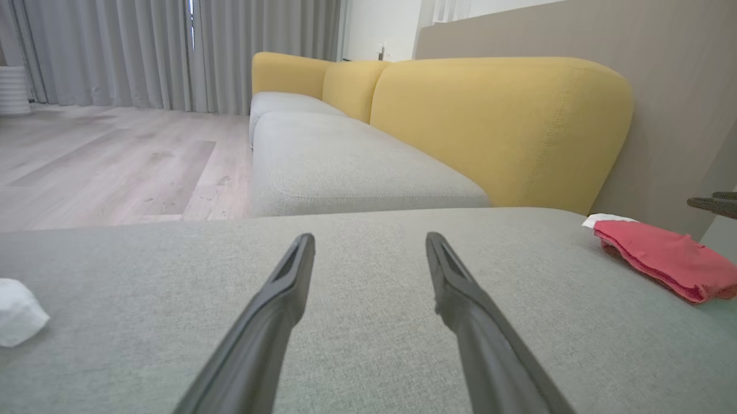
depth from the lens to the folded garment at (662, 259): Around 32.2 cm.
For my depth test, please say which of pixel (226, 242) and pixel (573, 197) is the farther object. Pixel (573, 197).
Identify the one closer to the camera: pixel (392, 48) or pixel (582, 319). Pixel (582, 319).
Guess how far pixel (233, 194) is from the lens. Around 128.7 cm.
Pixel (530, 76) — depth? Around 68.8 cm.
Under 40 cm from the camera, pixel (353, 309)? Yes.
